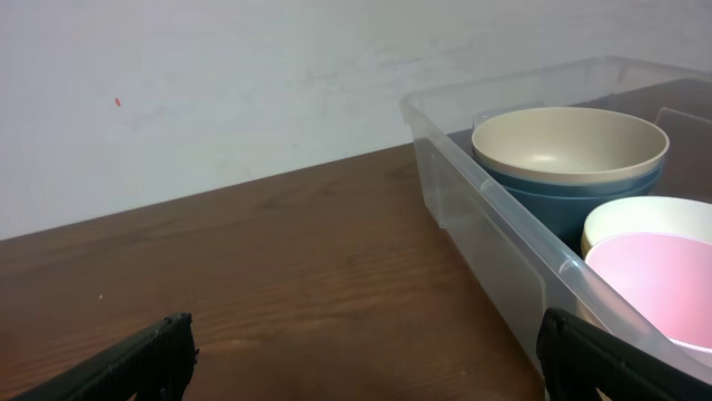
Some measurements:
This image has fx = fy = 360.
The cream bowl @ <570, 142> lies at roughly 406 millimeters from the camera.
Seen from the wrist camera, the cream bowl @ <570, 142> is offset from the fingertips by 238 millimeters right.
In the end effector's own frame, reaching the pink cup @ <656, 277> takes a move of 168 millimeters right, 55 millimeters down and 92 millimeters forward.
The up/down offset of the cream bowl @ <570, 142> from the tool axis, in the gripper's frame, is 47 millimeters down.
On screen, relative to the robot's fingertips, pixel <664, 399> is lower.
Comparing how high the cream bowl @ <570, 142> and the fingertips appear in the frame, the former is higher.
